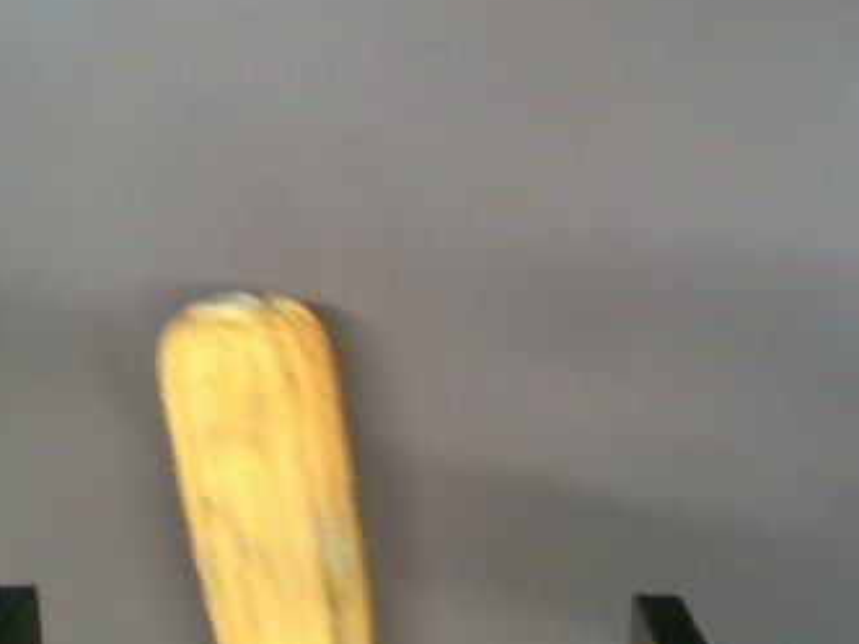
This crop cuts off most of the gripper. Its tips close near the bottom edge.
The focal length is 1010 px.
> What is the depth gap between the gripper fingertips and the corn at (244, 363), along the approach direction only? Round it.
12cm
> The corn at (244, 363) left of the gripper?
yes
